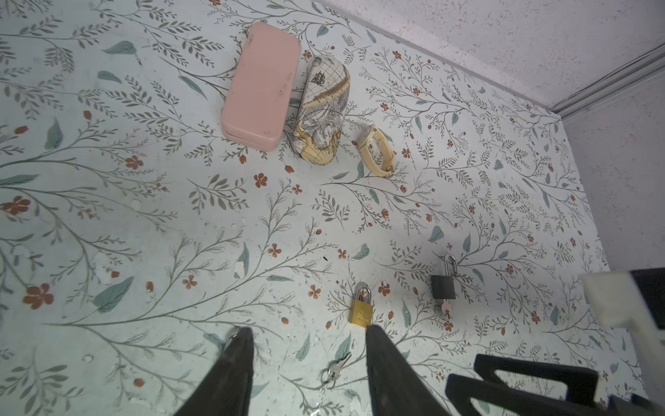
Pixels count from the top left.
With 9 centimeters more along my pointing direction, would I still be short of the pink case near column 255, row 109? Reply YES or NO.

YES

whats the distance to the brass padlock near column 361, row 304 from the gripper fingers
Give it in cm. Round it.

19

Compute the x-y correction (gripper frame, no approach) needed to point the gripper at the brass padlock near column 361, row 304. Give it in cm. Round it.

right: 6; down: 13

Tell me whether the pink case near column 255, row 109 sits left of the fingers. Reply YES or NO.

YES

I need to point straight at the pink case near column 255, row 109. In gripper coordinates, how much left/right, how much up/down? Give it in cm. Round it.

left: 6; up: 6

